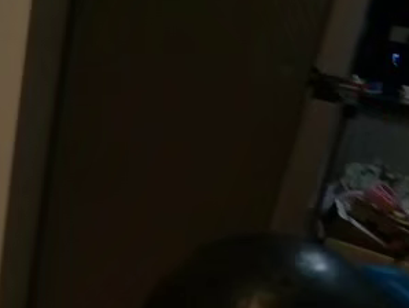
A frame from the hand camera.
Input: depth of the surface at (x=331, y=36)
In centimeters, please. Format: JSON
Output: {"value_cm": 100.6}
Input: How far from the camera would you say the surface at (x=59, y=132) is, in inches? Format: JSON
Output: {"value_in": 44.6}
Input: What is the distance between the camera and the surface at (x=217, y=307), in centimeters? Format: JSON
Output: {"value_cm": 5.4}
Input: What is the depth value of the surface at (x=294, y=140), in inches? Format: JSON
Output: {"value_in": 40.4}
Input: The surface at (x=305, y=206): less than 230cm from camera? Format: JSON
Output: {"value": true}
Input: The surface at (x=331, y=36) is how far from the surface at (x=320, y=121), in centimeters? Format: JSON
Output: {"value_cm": 14.7}
